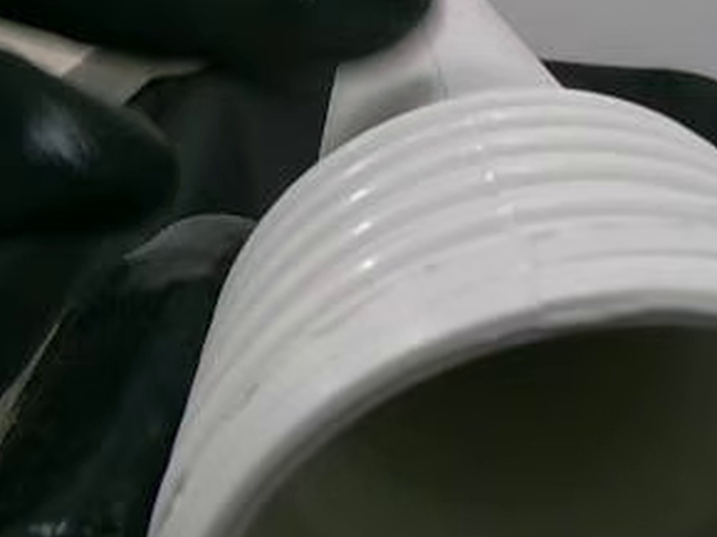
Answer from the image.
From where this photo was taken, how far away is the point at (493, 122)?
6.5 centimeters
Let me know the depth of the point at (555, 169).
6.0 centimeters
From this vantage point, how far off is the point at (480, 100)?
6.7 centimeters
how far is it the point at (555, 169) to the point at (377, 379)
1.8 centimeters
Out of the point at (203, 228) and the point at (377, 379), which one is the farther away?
the point at (203, 228)
